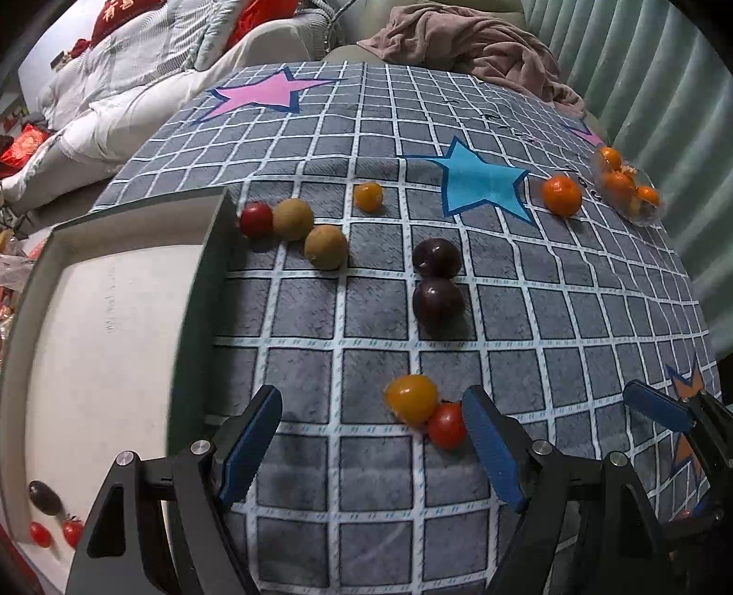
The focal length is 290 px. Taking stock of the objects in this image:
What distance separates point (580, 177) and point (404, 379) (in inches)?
13.38

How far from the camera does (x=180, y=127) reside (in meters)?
0.27

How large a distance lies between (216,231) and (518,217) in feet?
0.72

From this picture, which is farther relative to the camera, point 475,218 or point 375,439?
point 475,218

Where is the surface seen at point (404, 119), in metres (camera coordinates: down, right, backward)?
(-0.200, 0.041, -0.276)

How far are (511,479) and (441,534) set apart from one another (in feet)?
0.23

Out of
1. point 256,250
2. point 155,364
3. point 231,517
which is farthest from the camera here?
point 256,250

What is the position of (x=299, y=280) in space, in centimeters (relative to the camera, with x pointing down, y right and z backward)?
(-1.0, -3.8, -16.3)

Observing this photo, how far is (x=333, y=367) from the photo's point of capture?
5.45 inches

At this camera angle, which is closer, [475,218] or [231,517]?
[231,517]

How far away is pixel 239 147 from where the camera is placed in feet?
0.78

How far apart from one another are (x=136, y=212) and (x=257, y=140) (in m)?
0.14

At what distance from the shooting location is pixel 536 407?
13.2 centimetres

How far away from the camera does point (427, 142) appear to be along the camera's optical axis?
0.25 metres

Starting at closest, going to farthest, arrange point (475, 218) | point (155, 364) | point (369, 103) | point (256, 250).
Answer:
point (155, 364), point (256, 250), point (475, 218), point (369, 103)

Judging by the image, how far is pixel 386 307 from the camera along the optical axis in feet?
0.52

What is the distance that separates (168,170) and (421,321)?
11.04 inches

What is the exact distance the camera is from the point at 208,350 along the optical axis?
13.4 cm

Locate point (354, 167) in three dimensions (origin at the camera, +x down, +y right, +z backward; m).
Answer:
(-0.101, -0.009, -0.209)

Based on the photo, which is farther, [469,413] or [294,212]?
[294,212]

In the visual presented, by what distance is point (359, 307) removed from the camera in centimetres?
15.6

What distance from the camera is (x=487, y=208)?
0.683 feet

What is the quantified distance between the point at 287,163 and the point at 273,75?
1.087ft
